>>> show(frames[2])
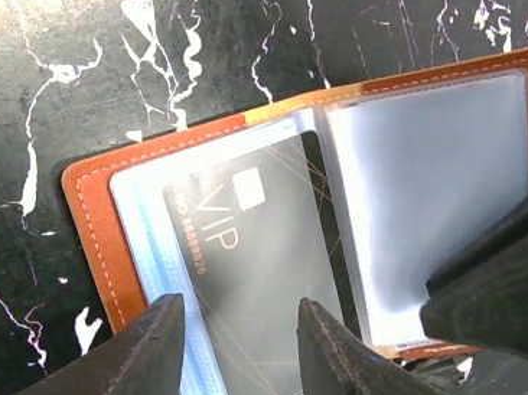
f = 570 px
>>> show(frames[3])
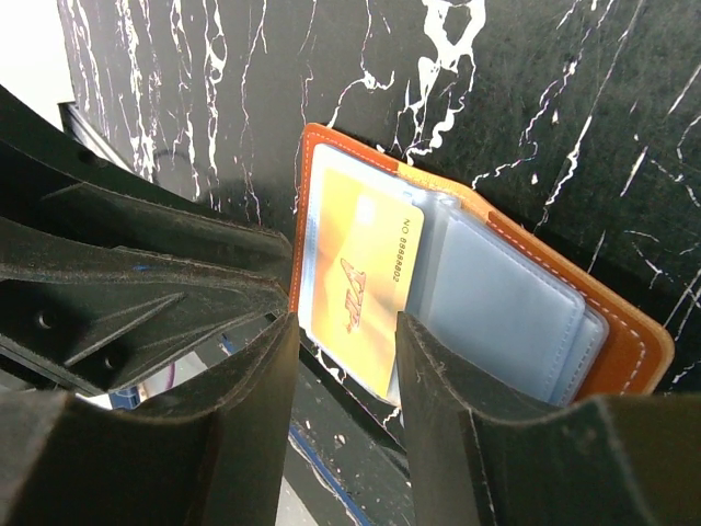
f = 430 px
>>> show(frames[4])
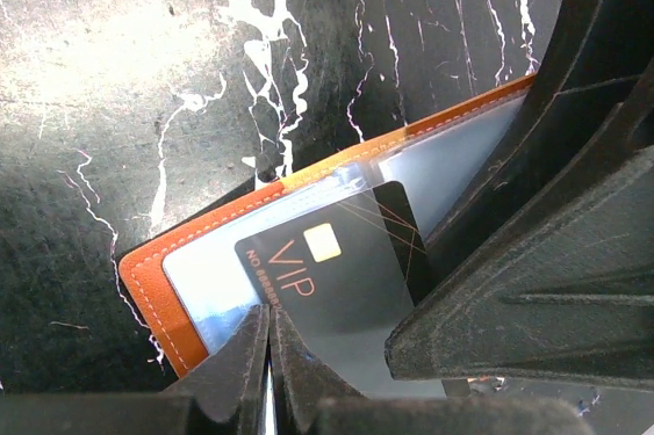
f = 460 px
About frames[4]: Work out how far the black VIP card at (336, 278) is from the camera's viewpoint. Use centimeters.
14.9
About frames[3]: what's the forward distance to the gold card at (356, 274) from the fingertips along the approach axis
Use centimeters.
2.9
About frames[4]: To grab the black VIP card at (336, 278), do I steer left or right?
right
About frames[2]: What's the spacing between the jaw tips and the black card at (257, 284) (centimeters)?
2.7
